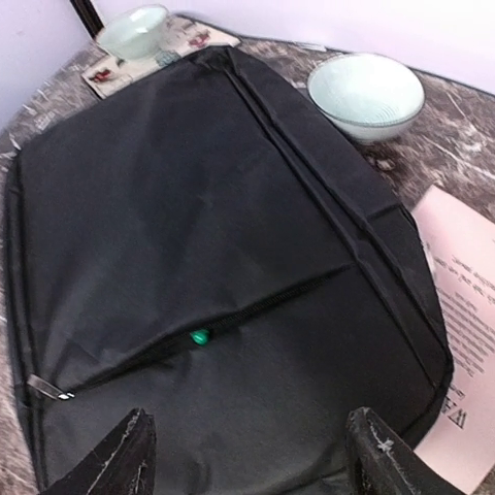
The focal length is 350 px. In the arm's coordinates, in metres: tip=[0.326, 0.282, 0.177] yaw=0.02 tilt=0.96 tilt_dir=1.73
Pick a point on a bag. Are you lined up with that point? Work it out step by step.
Bag: pixel (219, 273)
Where the gripper would land, going straight down: (284, 426)
Gap right in the picture ≈ -0.037 m
Gap up in the picture ≈ 0.092 m
Picture right, in the arm's axes = (cos(yaw), sin(yaw)) = (cos(0.02), sin(0.02)) = (1.000, 0.020)
Picture up, in the arm's axes = (-sin(yaw), cos(yaw)) = (-0.020, 1.000)
Move = gap right × picture right + gap up × picture up = -0.037 × (1.000, 0.020) + 0.092 × (-0.020, 1.000) = (-0.039, 0.091) m
New position = tip + move = (0.326, 0.282) + (-0.039, 0.091) = (0.287, 0.373) m
Distance to move = √((-0.039)² + 0.091²) = 0.099 m
Lined up (within 0.02 m)? 0.099 ≥ 0.02, so no
